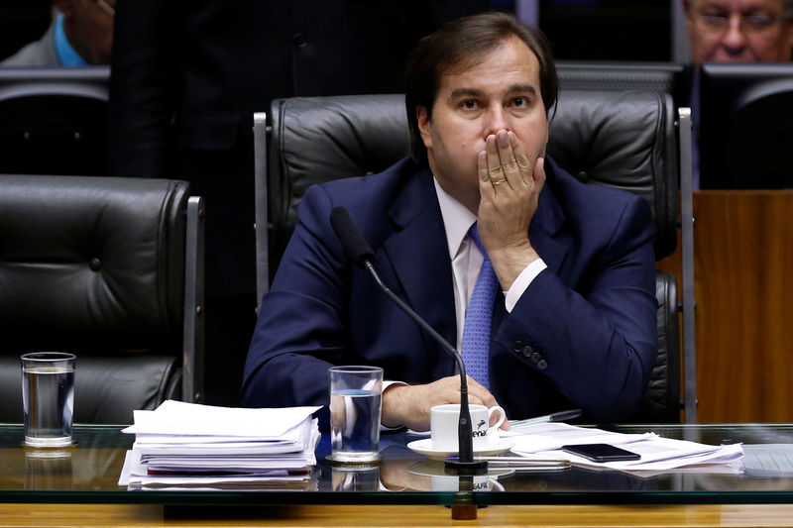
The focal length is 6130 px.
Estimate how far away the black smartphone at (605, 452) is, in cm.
733.8
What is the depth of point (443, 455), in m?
7.350
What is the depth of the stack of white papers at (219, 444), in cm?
724.0
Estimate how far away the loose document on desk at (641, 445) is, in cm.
739.1
